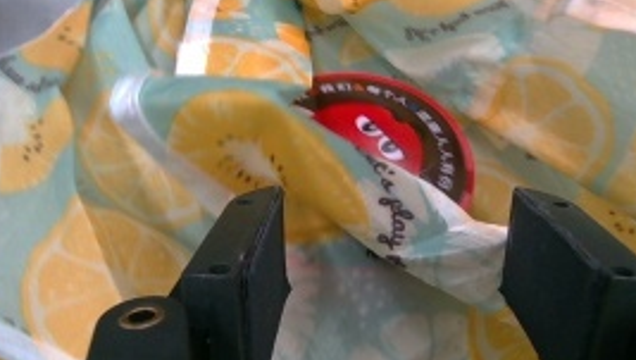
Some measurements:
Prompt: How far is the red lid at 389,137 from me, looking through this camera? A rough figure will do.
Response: 0.14 meters

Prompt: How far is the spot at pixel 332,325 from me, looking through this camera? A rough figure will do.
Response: 0.14 meters

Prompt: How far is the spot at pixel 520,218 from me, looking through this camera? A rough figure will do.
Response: 0.10 meters

